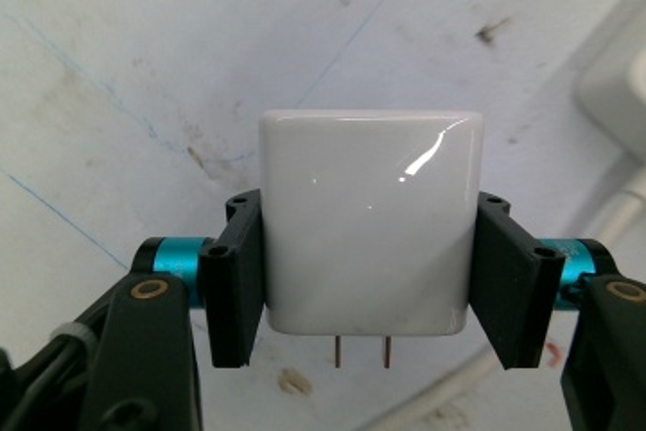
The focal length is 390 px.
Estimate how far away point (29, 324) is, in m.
0.17
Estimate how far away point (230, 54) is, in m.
0.16
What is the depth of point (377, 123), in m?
0.08
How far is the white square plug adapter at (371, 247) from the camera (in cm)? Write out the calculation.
Real size ≈ 5.2 cm
Edges: (371, 112), (371, 334)
Apparent size = 334 − 112 = 222 px
Depth = focal length × real size / apparent size = 390 × 5.2 / 222 = 9.1 cm
